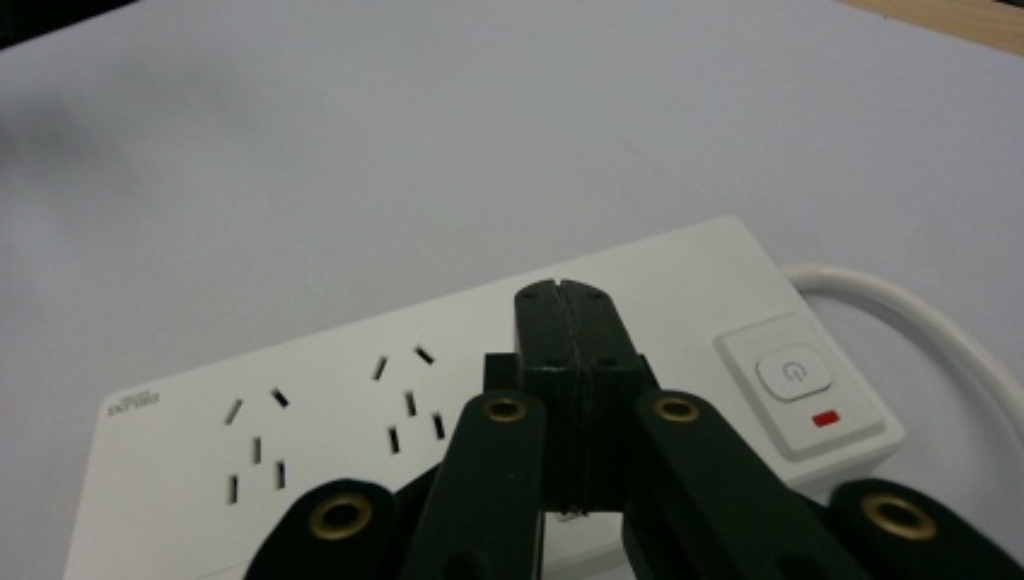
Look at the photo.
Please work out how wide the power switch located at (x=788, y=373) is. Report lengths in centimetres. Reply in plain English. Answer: The real-world width of the power switch located at (x=788, y=373) is close to 1.8 centimeters.
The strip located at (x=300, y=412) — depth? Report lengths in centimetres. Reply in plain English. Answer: Judging by eye, the strip located at (x=300, y=412) is 14.9 centimeters from the camera.
